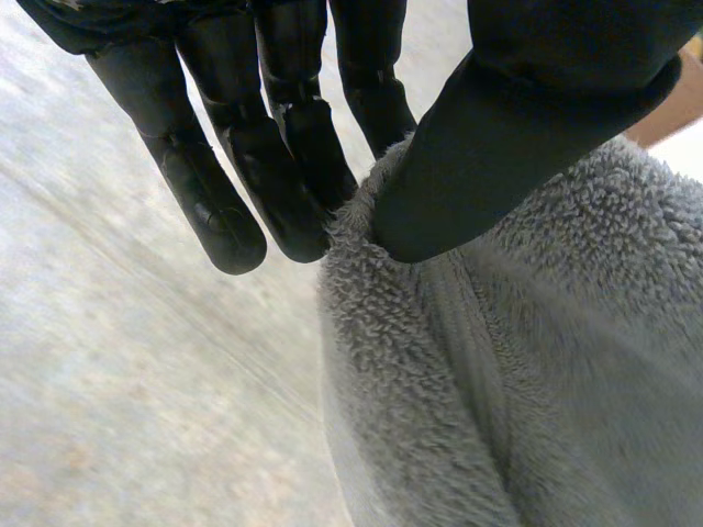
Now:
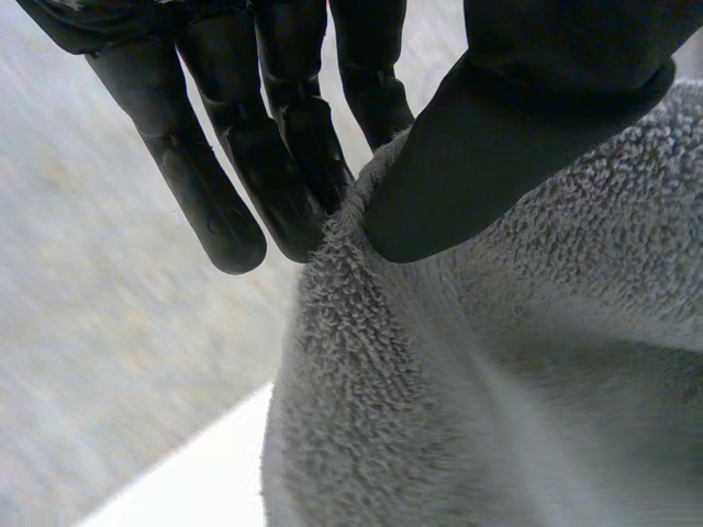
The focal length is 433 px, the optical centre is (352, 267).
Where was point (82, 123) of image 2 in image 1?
[87, 403]
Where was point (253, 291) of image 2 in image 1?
[282, 488]
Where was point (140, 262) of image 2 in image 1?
[172, 509]
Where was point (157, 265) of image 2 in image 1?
[189, 504]
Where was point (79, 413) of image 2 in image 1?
out of view
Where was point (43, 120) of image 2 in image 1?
[53, 416]
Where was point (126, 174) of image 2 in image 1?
[137, 431]
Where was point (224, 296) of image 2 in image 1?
[258, 506]
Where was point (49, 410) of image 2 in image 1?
out of view
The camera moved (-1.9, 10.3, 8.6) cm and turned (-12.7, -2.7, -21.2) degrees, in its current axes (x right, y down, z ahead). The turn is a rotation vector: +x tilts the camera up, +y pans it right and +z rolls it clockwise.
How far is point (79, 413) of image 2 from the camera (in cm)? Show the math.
Same point in image 1: out of view, so can't triangulate
Depth by eye: about 57.0 cm
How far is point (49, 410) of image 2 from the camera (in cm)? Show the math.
Same point in image 1: out of view, so can't triangulate
Depth by eye: about 55.7 cm
